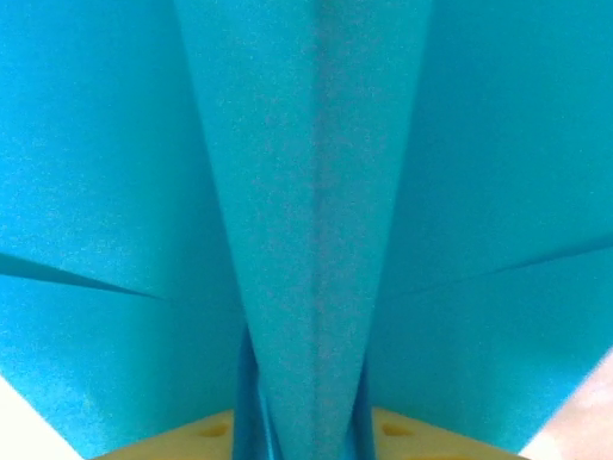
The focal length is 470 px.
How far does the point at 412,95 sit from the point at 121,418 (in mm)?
83

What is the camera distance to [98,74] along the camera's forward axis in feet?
0.27

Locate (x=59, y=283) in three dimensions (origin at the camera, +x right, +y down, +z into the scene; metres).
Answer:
(-0.048, 0.010, 0.089)

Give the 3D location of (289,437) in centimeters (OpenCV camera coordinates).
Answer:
(-0.3, 3.6, 8.0)

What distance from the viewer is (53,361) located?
9.1 cm

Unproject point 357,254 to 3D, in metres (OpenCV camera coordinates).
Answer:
(0.009, 0.004, 0.084)

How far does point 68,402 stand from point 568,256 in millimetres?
101

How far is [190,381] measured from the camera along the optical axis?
0.303 feet

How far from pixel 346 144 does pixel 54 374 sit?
0.07 metres

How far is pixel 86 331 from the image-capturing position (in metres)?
0.09

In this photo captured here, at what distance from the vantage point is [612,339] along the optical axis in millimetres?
90

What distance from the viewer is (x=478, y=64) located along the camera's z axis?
3.17 inches

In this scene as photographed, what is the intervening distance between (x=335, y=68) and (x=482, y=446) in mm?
63

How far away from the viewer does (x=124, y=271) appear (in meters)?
0.09

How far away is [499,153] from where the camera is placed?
83 millimetres

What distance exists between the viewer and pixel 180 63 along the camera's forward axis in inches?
3.16

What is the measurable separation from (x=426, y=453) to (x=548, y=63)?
0.07 metres
